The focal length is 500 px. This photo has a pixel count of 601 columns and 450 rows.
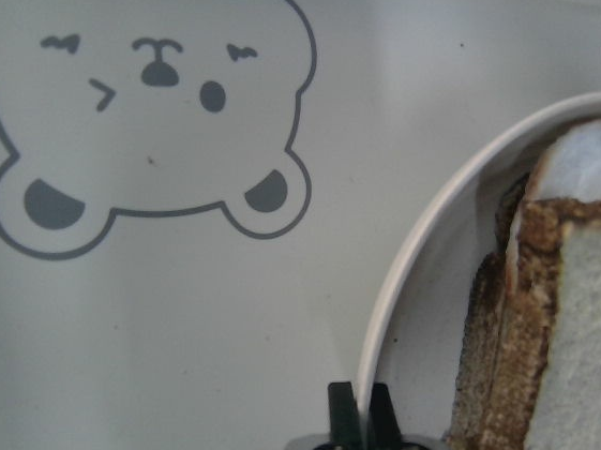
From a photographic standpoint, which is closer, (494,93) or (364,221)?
(364,221)

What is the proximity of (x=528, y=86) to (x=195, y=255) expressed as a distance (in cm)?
17.0

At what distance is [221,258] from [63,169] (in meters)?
0.057

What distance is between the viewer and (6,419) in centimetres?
15.3

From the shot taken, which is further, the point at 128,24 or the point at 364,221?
the point at 364,221

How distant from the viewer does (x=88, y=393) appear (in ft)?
0.531

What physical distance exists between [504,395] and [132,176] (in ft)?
0.457

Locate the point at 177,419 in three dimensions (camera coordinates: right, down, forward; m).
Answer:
(-0.043, 0.068, 0.173)

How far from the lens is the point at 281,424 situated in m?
0.188

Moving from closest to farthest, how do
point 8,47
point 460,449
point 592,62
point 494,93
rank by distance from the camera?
point 8,47
point 460,449
point 494,93
point 592,62

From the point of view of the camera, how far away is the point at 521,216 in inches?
6.01

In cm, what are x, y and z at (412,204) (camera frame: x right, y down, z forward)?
(4.8, -0.9, 20.9)

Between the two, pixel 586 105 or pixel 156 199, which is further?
pixel 586 105

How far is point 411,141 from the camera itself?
8.14 inches

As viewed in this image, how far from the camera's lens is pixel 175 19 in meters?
0.169

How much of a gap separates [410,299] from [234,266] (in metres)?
0.069

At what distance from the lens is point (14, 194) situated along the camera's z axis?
0.153 m

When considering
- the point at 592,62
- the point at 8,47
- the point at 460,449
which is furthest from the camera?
the point at 592,62

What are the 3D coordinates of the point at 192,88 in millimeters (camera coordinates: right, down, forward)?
(-37, -46, 172)

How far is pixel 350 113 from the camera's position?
194mm

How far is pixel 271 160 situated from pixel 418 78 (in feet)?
0.241

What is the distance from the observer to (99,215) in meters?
0.162

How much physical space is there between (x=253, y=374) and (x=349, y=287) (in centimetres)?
5.0
